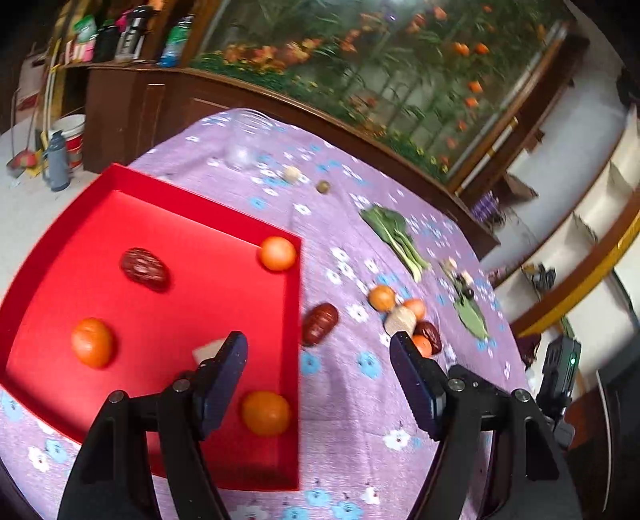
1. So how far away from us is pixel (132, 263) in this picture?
It's about 14.8cm away.
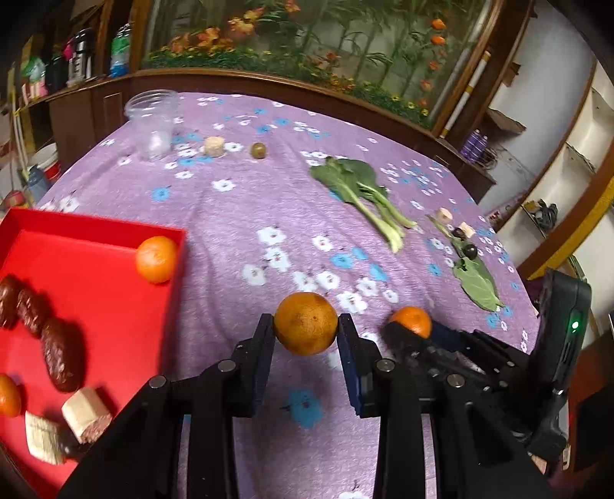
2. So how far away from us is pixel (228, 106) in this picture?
It's about 41.8cm away.
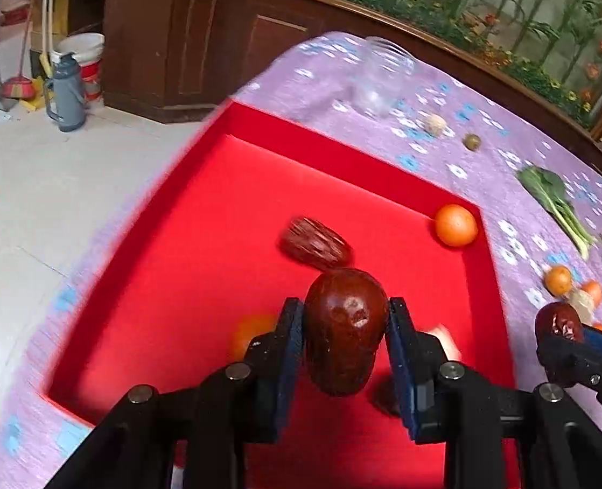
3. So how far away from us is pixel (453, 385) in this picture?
It's about 6.8cm away.
